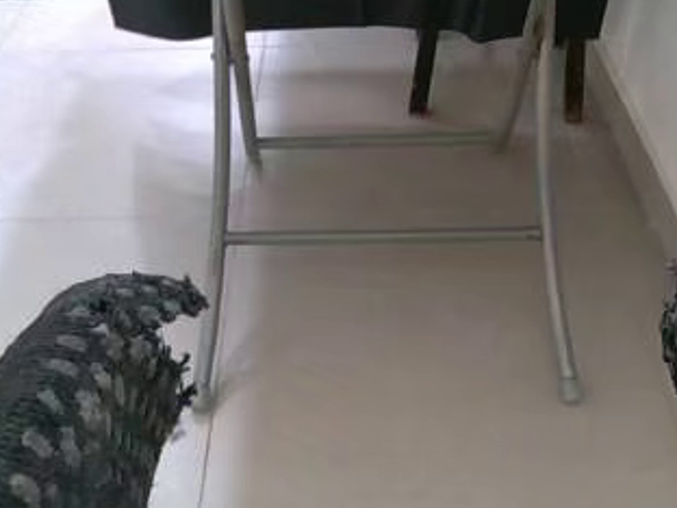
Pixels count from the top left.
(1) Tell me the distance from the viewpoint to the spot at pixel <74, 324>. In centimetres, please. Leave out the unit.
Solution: 8
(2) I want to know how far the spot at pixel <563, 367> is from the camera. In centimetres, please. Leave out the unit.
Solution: 120
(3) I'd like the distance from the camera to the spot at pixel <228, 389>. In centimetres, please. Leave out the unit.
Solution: 121
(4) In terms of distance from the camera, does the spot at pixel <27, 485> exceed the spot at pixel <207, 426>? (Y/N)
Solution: N
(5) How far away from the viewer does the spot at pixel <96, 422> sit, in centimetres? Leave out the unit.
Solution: 8
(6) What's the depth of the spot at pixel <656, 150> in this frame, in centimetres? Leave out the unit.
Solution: 137
